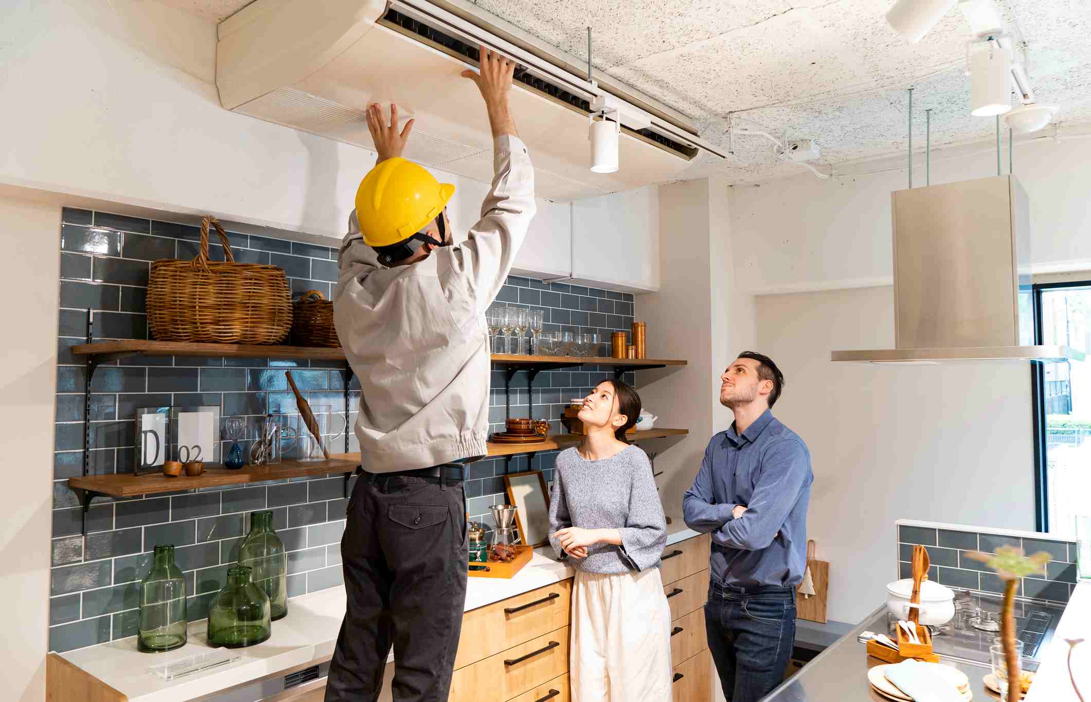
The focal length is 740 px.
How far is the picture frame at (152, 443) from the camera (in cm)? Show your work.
Endpoints: (153, 407), (151, 470)
Real size: about 18.3 cm
Size in pixels = sqrt((153 - 151)^2 + (470 - 407)^2) = 63 px
Depth = focal length * real size / size in pixels = 740 * 18.3 / 63 = 215.0 cm
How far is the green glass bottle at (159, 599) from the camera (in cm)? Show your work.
Endpoints: (165, 545), (161, 651)
Real size: about 30.5 cm
Size in pixels = sqrt((165 - 161)^2 + (651 - 545)^2) = 106 px
Depth = focal length * real size / size in pixels = 740 * 30.5 / 106 = 212.9 cm
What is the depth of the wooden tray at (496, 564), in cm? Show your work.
Endpoints: (468, 575), (533, 553)
Real size: about 27.2 cm
Size in pixels = sqrt((533 - 468)^2 + (575 - 553)^2) = 69 px
Depth = focal length * real size / size in pixels = 740 * 27.2 / 69 = 291.7 cm
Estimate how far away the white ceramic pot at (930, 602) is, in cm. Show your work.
Endpoints: (887, 596), (955, 606)
Real size: about 21.3 cm
Size in pixels = sqrt((955 - 887)^2 + (606 - 596)^2) = 69 px
Depth = focal length * real size / size in pixels = 740 * 21.3 / 69 = 228.4 cm
